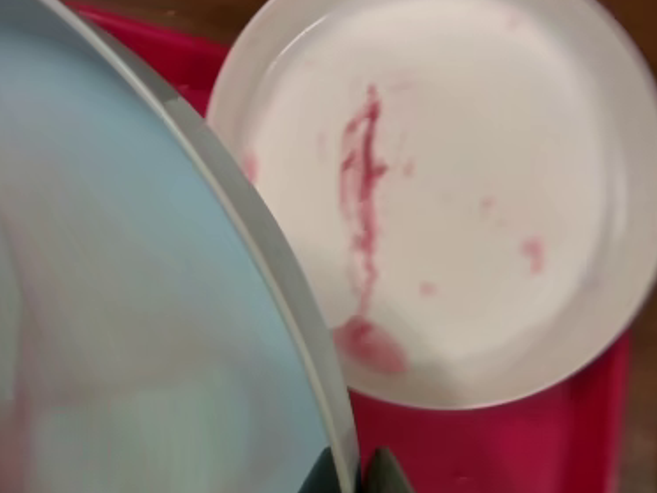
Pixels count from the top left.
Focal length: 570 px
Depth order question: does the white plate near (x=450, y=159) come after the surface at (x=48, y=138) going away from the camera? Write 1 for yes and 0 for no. 1
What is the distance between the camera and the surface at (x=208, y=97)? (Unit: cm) 24.7
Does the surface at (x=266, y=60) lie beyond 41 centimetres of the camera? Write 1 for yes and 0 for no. 0
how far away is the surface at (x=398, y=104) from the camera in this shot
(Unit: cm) 23.7
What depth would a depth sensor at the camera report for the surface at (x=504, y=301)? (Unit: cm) 23.0
